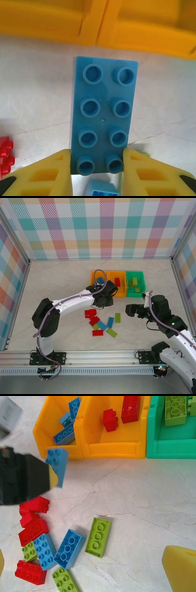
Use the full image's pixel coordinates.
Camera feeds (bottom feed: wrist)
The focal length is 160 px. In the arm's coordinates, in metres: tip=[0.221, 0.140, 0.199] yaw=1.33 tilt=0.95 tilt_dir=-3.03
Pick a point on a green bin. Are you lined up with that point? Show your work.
Green bin: pixel (179, 449)
Going straight down, the gripper lands at: (134, 560)
Gap right in the picture ≈ 0.093 m
Gap up in the picture ≈ 0.150 m
Picture right, in the arm's axes = (cos(yaw), sin(yaw)) = (cos(1.33), sin(1.33)) = (0.238, 0.971)
Picture up, in the arm's axes = (-sin(yaw), cos(yaw)) = (-0.971, 0.238)
Move = gap right × picture right + gap up × picture up = 0.093 × (0.238, 0.971) + 0.150 × (-0.971, 0.238) = (-0.124, 0.126) m
New position = tip + move = (0.221, 0.140) + (-0.124, 0.126) = (0.097, 0.266) m
Length of the move = √((-0.124)² + 0.126²) = 0.177 m
Lined up (within 0.02 m)? 0.177 ≥ 0.02, so no
